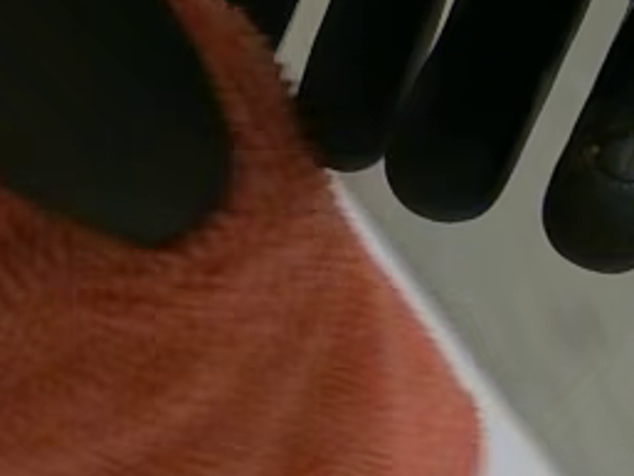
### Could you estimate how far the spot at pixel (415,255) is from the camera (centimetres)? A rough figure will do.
The depth is 65 cm.

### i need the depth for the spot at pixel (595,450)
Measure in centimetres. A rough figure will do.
61 cm from the camera.

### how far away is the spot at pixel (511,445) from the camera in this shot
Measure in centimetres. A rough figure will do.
Looks like 60 cm.

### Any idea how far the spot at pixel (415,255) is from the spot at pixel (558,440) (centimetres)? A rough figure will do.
Roughly 15 cm.

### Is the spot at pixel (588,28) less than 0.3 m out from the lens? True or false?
false

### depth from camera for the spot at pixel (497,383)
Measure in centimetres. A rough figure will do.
Maybe 63 cm.

